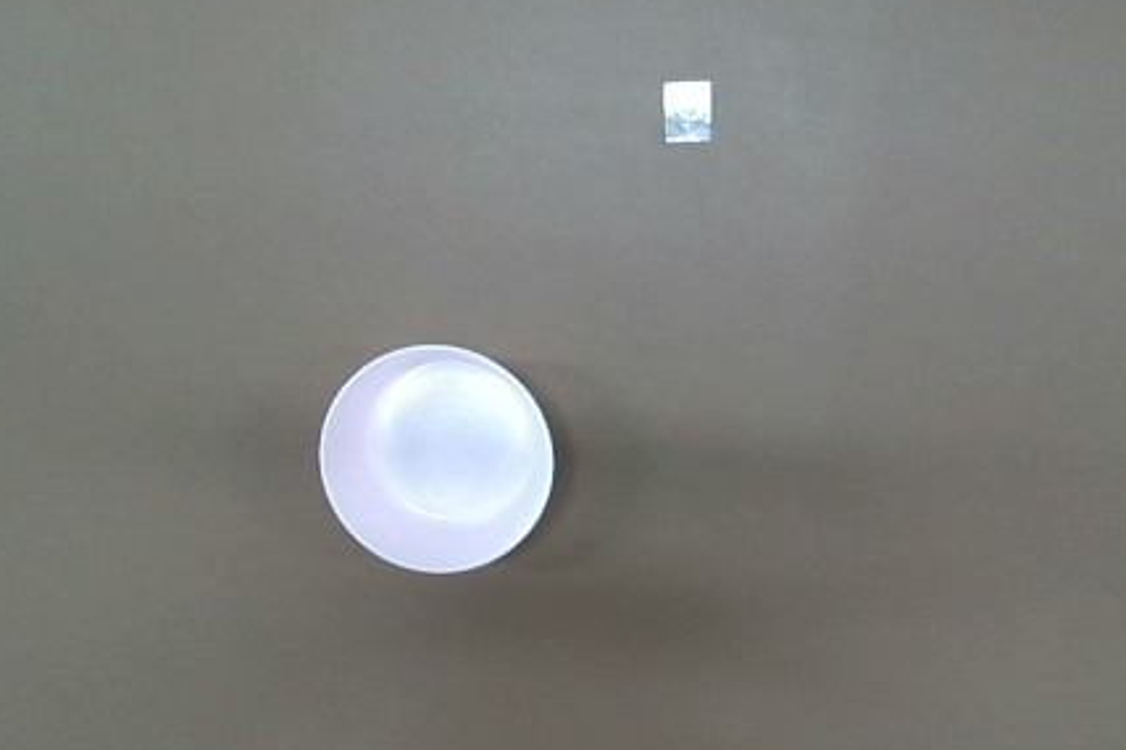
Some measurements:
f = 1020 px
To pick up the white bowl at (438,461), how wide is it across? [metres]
0.126 m
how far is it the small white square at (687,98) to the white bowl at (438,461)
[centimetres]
23.8 cm
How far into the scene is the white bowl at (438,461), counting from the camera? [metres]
0.571 m
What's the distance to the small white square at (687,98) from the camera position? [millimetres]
531 mm
